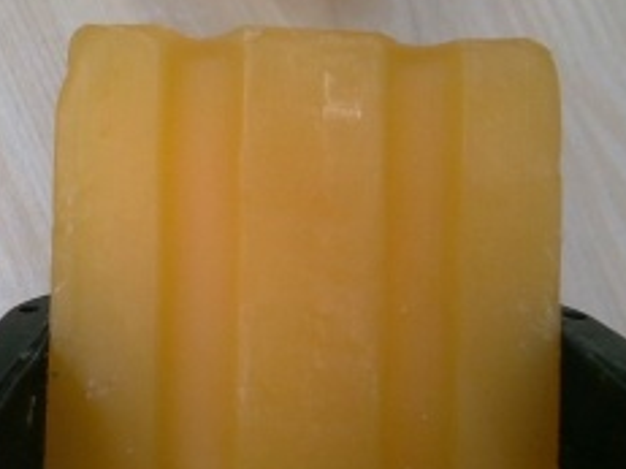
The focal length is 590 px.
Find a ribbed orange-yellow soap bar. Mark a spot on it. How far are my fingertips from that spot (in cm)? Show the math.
Where the fingertips would meet: at (278, 327), depth: about 11.2 cm
Ribbed orange-yellow soap bar: at (307, 345), depth: about 7.5 cm
Ahead = object depth - fingertip depth = 7.5 - 11.2 = -3.7 cm
Right of the fingertips: about 0.1 cm
Down from the fingertips: about 0.0 cm
Total distance = sqrt(ahead^2 + right^2 + down^2) = sqrt((-3.7)^2 + 0.1^2 + 0.0^2) = 3.7 cm
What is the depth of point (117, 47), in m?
0.078
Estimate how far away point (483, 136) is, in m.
0.077
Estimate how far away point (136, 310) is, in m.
0.077
